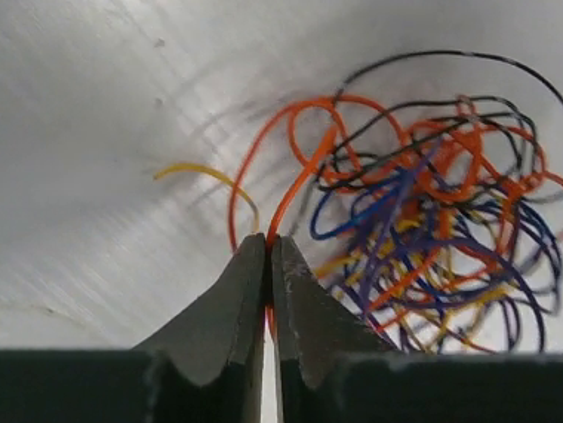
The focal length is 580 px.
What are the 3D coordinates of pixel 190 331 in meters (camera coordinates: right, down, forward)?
(-0.013, 0.017, 0.086)

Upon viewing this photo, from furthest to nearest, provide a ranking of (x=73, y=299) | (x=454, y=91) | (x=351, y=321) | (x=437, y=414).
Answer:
(x=454, y=91) → (x=73, y=299) → (x=351, y=321) → (x=437, y=414)

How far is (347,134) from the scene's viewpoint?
189 millimetres

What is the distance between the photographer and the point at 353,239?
201 millimetres

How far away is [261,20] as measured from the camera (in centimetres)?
16.3

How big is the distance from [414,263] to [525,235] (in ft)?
0.196

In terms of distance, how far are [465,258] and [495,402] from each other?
20.7cm

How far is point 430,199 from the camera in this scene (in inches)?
7.76

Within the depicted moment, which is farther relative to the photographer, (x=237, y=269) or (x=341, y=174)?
(x=341, y=174)

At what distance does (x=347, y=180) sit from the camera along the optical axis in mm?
190

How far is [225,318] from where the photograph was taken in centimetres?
9.1

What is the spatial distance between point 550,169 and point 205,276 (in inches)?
5.72

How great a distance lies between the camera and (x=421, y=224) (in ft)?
0.643

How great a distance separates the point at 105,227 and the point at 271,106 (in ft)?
0.199

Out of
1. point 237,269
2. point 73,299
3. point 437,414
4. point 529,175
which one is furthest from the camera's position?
point 529,175

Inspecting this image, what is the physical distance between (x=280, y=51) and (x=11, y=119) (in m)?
0.076

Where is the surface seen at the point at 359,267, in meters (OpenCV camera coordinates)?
(0.027, 0.019, 0.205)

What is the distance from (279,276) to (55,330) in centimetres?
9.5

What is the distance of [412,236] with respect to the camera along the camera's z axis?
7.79 inches

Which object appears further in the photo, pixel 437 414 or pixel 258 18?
pixel 258 18

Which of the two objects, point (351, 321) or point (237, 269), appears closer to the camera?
point (351, 321)

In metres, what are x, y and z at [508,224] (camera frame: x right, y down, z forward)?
(0.084, 0.005, 0.216)

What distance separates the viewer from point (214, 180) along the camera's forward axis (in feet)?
0.578
